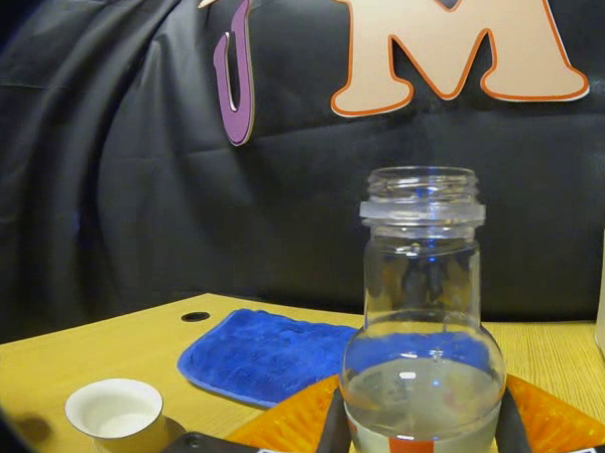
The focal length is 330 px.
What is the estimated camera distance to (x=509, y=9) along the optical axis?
0.304 metres

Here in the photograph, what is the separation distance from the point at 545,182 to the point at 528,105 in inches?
4.92

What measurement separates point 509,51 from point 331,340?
495mm

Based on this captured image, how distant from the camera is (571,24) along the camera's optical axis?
0.831ft

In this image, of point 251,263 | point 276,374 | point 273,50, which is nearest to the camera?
point 276,374

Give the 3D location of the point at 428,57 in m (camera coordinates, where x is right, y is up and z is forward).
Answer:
(0.157, 0.287, 0.387)

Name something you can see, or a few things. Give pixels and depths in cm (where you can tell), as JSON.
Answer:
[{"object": "folded blue cloth", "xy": [265, 356], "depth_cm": 33.0}, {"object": "open white teacup", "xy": [115, 412]}, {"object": "clear water bottle", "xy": [422, 371]}]

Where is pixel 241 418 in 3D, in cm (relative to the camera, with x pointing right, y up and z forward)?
(-7.7, -19.5, 25.1)

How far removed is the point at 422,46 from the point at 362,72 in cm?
10.5

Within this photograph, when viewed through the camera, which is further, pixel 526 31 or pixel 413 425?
pixel 526 31

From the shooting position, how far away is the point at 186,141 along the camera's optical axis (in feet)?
2.575

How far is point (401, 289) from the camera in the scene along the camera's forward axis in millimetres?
92

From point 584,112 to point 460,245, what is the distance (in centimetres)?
39.6

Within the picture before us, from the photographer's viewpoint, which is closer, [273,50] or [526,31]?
[526,31]

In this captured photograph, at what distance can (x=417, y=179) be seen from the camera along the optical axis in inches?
3.57

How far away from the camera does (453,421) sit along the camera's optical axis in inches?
3.05

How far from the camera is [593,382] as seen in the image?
180mm

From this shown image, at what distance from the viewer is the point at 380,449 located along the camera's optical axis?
87 mm
